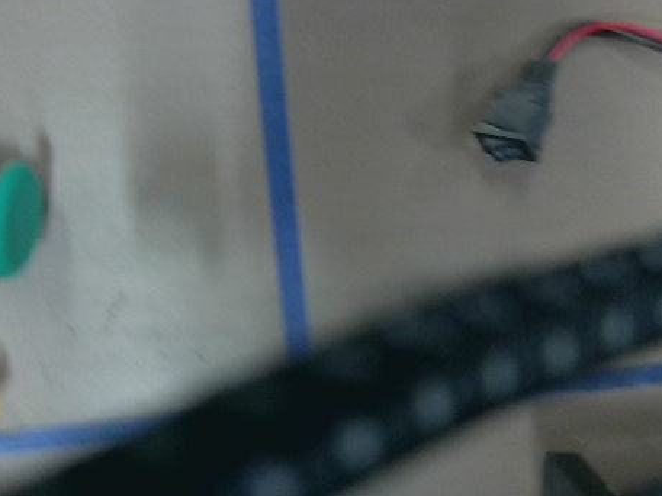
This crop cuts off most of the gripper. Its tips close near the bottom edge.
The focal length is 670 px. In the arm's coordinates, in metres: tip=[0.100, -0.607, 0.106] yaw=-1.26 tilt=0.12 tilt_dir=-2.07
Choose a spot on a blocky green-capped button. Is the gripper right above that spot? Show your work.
Blocky green-capped button: at (9, 213)
Spot straight below the gripper: (289, 320)
Gap right in the image ≈ -0.093 m
Gap up in the image ≈ 0.052 m
Image right, in the arm's axes = (cos(yaw), sin(yaw)) = (cos(-1.26), sin(-1.26)) = (0.306, -0.952)
Image up, in the arm's axes = (-sin(yaw), cos(yaw)) = (0.952, 0.306)
Move = gap right * image right + gap up * image up = -0.093 * (0.306, -0.952) + 0.052 * (0.952, 0.306) = (0.021, 0.104) m
New position = tip + move = (0.100, -0.607) + (0.021, 0.104) = (0.121, -0.503) m
Length of the move = sqrt(0.021^2 + 0.104^2) = 0.106 m
Lined up (within 0.02 m)? 0.106 >= 0.02, so no
